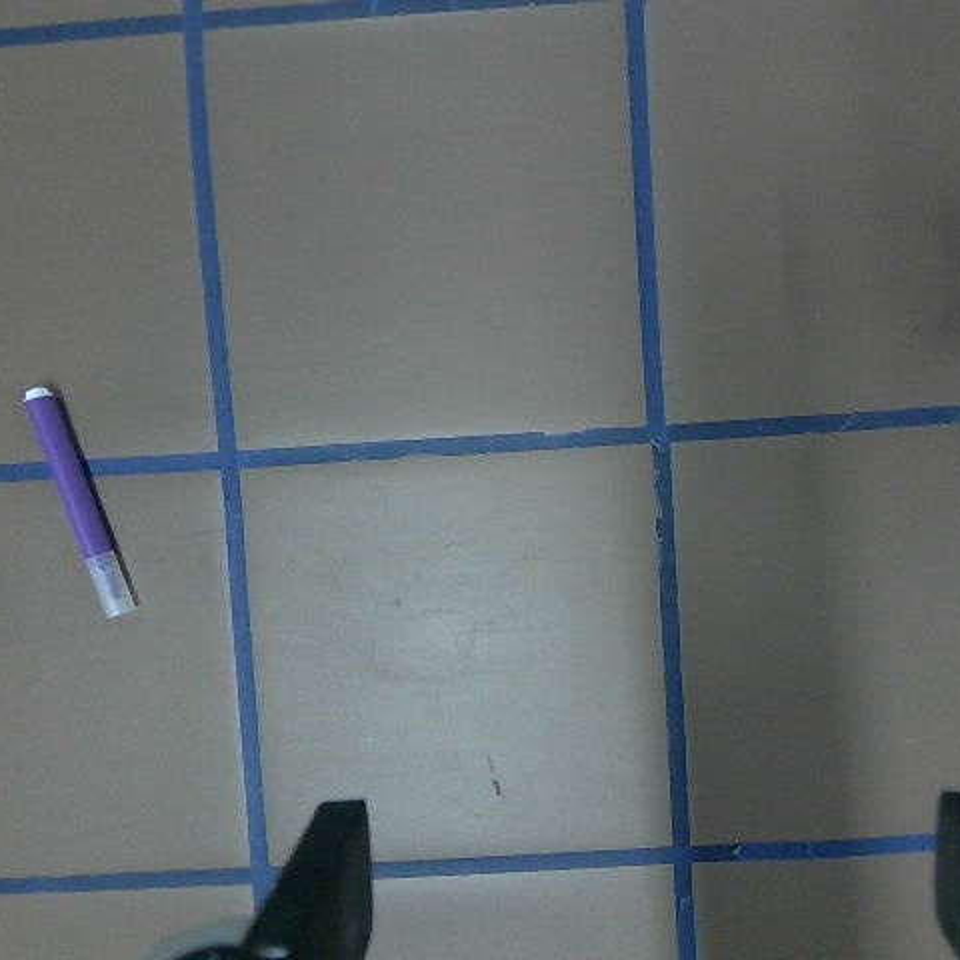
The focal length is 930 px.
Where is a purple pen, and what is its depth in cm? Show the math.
Position in the image: (81, 503)
Endpoints: (36, 389), (121, 614)
Size in the image = sqrt((121 - 36)**2 + (614 - 389)**2) = 241 px
Actual size ~ 13.3 cm
Distance from the camera = focal length * actual size / size in the image = 930 * 13.3 / 241 = 51.3 cm
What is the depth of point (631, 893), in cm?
53.0
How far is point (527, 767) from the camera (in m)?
0.527
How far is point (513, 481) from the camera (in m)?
0.517
